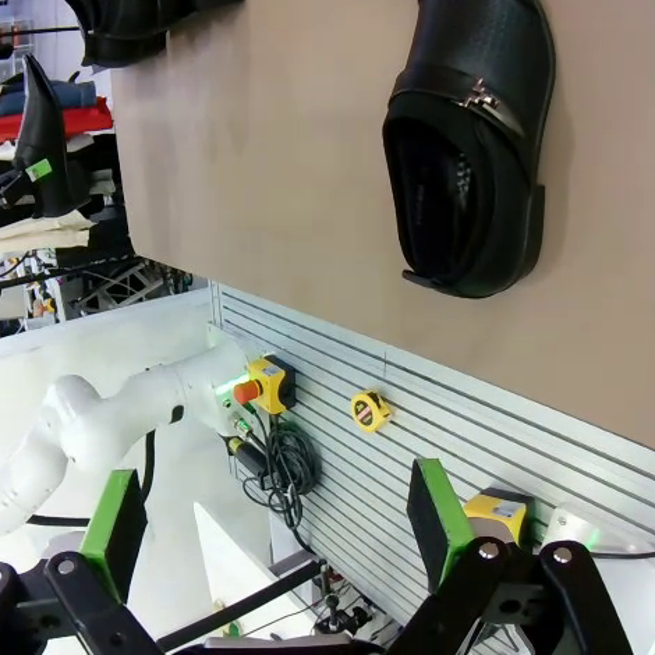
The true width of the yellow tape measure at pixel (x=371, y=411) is 59 millimeters.
